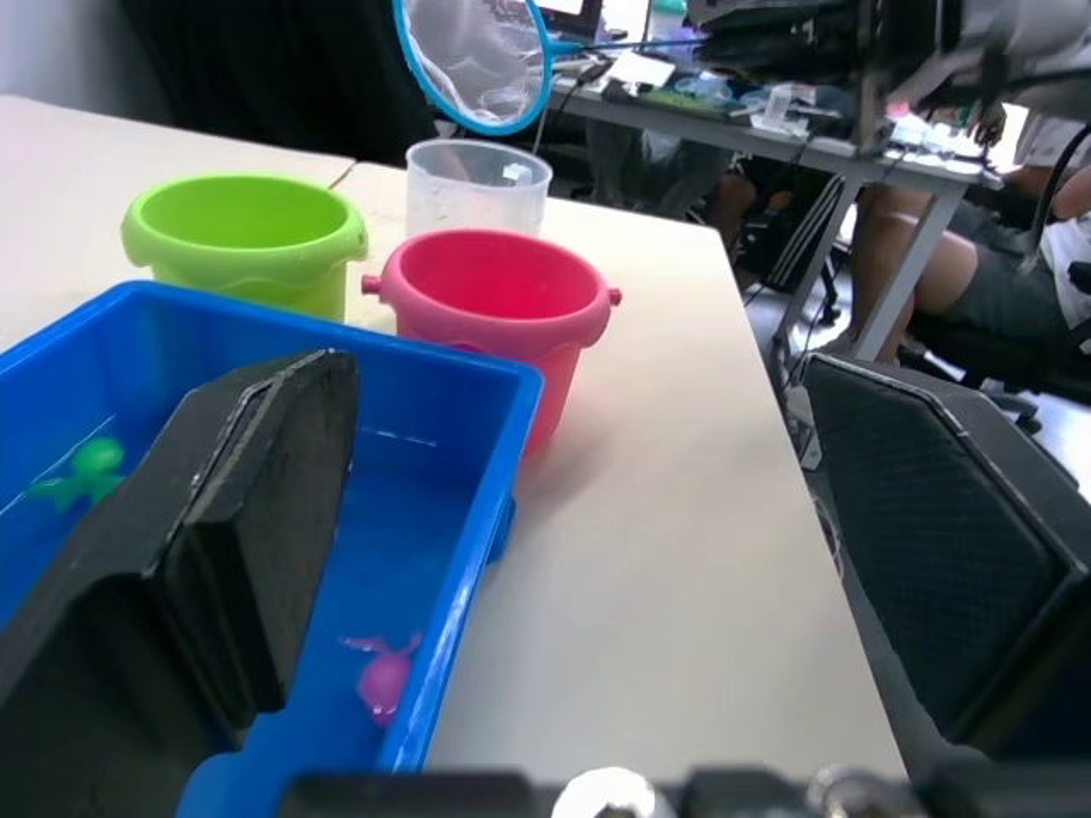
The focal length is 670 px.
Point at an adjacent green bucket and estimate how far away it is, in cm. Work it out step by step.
Pixel: (251, 256)
Opposite edges: (128, 208), (351, 258)
Span in the image = √((351 − 128)² + (258 − 208)²) = 229 px
True span ≈ 10.7 cm
Distance = focal length × true span / span in the image = 670 × 10.7 / 229 = 31.3 cm
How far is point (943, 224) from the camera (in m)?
1.128
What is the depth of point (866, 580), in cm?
8.3
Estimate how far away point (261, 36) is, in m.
0.848
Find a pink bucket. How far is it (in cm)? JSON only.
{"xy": [517, 297], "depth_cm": 36.9}
